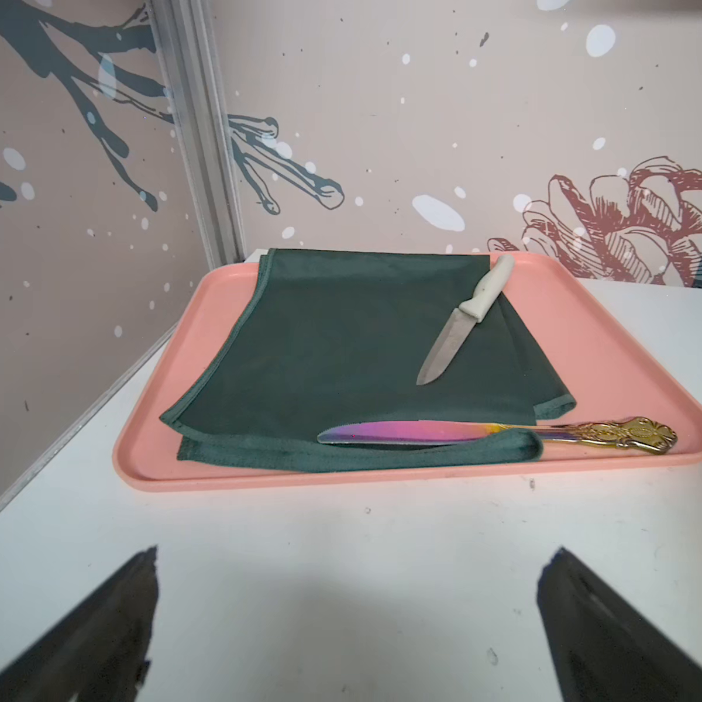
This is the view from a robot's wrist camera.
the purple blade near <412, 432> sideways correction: right by 39 mm
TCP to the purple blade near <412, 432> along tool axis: 143 mm
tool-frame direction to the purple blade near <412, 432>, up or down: down
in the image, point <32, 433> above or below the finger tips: above
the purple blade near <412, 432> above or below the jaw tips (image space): above
